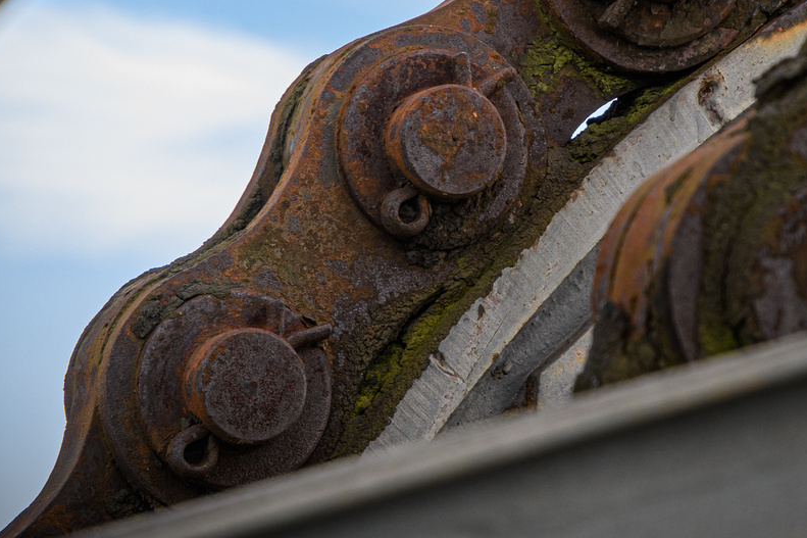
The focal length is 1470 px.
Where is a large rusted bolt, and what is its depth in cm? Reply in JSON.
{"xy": [245, 385], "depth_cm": 59.0}
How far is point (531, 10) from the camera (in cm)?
66.4
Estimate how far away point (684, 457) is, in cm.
33.4
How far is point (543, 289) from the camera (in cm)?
66.6
